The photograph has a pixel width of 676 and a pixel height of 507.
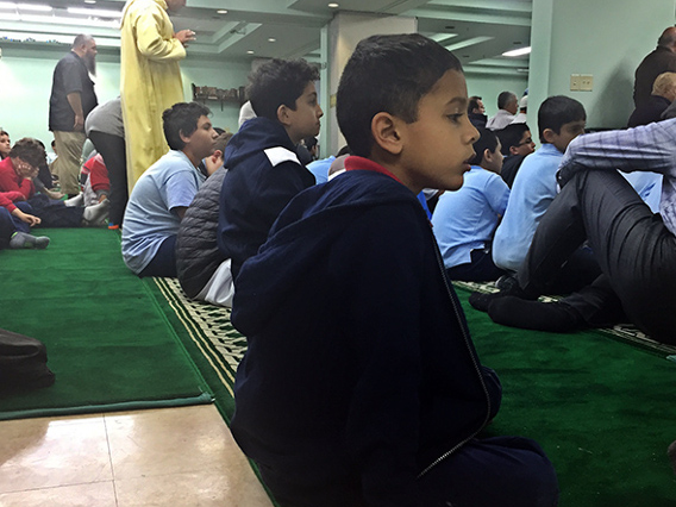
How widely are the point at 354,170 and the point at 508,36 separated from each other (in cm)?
1113

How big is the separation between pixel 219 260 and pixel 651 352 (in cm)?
166

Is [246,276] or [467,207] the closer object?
[246,276]

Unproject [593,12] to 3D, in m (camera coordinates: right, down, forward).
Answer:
(1.99, -1.88, 5.03)

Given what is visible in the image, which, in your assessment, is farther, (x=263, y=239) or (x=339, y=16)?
(x=339, y=16)

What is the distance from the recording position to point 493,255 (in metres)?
2.99

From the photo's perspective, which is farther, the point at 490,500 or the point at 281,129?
the point at 281,129

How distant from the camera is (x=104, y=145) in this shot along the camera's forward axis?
4713 mm

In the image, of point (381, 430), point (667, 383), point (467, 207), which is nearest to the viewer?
point (381, 430)

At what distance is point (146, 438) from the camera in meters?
1.44

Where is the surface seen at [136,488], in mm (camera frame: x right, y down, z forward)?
(-376, 438, 1232)

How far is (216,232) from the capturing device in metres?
2.72

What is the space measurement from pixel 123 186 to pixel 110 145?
0.32 m

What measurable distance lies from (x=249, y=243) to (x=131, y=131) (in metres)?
2.35

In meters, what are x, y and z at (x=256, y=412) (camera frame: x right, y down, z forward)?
(-0.13, 0.25, 1.05)

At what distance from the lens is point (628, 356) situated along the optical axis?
2.00m

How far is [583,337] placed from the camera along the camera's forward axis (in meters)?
2.22

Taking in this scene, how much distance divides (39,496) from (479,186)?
94.2 inches

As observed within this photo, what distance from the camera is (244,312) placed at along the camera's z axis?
39.7 inches

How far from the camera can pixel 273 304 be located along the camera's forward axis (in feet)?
3.22

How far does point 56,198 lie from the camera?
7024 mm

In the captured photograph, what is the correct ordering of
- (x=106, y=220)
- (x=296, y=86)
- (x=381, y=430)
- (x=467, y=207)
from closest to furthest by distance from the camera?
1. (x=381, y=430)
2. (x=296, y=86)
3. (x=467, y=207)
4. (x=106, y=220)

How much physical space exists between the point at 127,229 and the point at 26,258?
94cm
